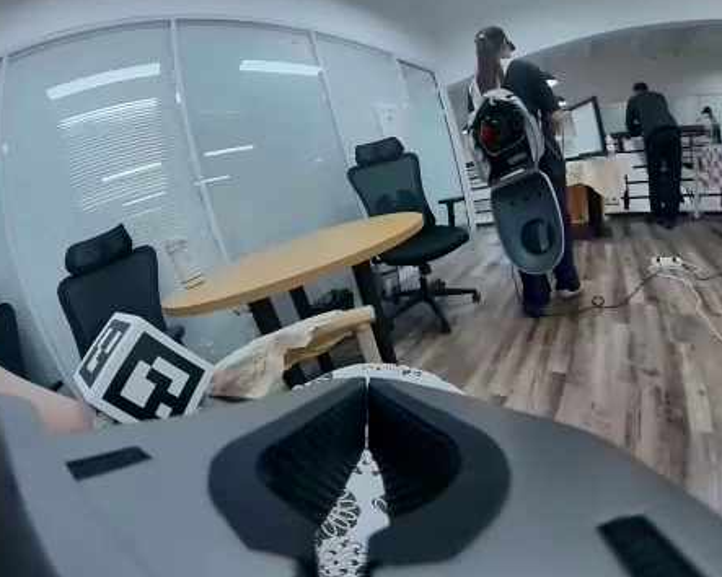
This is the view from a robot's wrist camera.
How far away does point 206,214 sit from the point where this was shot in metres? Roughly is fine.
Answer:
1.2
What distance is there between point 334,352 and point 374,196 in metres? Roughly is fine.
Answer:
1.1
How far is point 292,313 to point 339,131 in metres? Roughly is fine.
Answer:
1.4
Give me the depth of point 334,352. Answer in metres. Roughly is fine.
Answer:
1.5
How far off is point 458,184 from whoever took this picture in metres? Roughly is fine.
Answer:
3.0
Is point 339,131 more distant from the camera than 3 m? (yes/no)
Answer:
No
